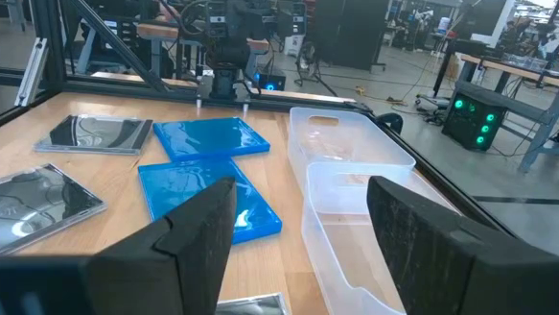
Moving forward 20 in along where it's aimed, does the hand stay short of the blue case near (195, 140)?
nope
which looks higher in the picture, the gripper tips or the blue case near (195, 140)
The blue case near (195, 140) is higher in the picture.
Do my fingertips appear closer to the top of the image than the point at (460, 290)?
Yep.
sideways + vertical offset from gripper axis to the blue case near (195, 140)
Move the gripper 5.8 in left and 5.0 in down.
